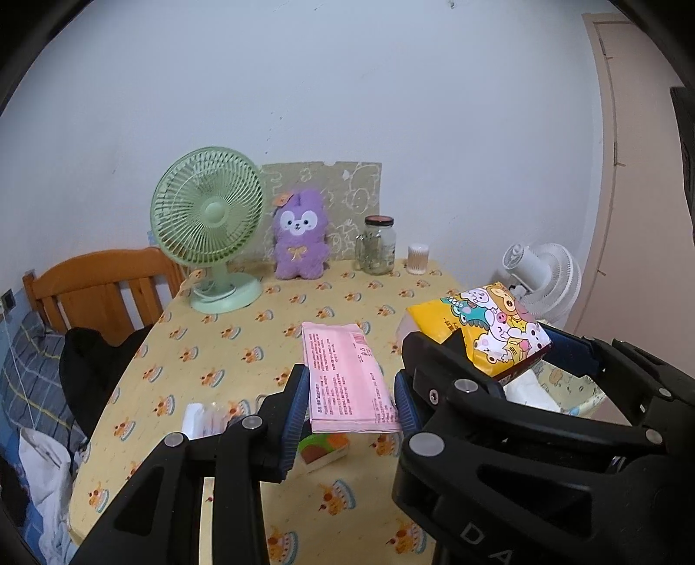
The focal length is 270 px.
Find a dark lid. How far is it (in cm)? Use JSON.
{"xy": [379, 221], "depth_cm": 61.0}
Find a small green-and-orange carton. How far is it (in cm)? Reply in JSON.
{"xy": [324, 449], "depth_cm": 23.9}
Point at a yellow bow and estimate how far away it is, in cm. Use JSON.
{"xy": [297, 253], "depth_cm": 61.2}
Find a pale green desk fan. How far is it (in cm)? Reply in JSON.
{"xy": [209, 226], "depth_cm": 38.4}
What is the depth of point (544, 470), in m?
0.036
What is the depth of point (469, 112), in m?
0.582
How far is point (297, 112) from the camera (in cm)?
53.8
